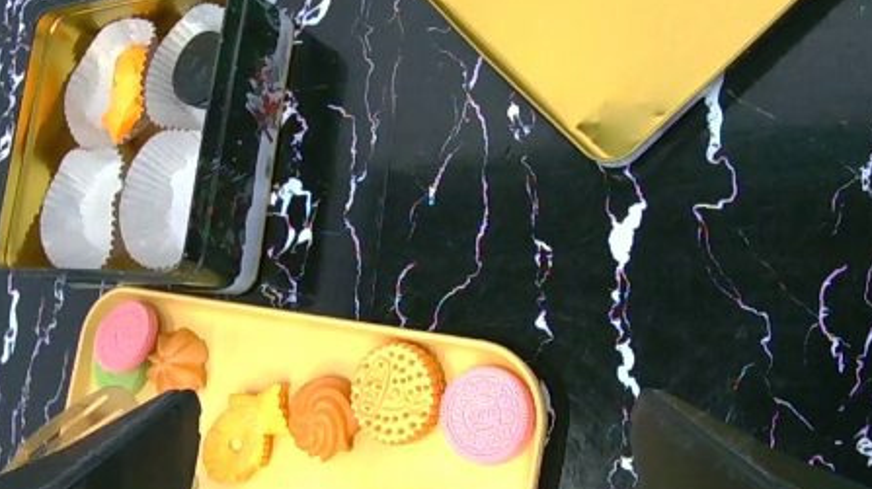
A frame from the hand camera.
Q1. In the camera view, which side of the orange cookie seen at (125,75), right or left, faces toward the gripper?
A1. right

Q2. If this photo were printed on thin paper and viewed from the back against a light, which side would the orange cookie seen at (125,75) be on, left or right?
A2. right

